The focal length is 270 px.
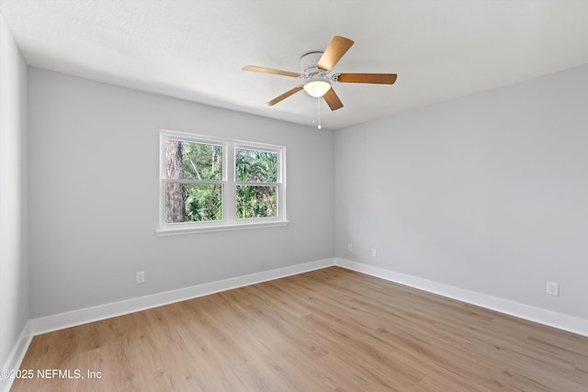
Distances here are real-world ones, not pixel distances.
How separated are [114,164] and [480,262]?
427 centimetres

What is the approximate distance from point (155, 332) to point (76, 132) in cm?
212

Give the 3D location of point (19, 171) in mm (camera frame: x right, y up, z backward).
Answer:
(-2278, 206, -2203)

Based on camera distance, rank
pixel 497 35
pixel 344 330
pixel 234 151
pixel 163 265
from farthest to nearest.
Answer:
pixel 234 151
pixel 163 265
pixel 344 330
pixel 497 35

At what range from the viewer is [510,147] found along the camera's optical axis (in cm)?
289

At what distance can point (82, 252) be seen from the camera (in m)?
2.67

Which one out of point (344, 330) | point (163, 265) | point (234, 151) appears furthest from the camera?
point (234, 151)

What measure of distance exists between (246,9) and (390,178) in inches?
121

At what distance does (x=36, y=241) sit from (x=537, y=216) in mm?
4900

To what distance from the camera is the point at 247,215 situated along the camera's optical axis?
3986 millimetres

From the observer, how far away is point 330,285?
381cm

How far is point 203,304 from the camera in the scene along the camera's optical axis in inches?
123

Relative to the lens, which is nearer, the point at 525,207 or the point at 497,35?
the point at 497,35

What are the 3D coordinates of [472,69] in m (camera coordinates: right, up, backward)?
(1.70, 1.21, -2.53)

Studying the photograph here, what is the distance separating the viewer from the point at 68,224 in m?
2.60

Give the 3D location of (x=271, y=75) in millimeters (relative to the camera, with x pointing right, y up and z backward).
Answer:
(-220, 1178, -2596)

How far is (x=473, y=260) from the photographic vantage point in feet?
10.4

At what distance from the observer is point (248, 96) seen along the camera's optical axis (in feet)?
10.5

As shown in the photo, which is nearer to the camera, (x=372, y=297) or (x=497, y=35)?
(x=497, y=35)

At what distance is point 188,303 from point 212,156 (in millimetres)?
1891

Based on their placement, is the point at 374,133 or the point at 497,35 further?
the point at 374,133

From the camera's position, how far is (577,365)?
6.56 ft

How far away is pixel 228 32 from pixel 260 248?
9.28 feet
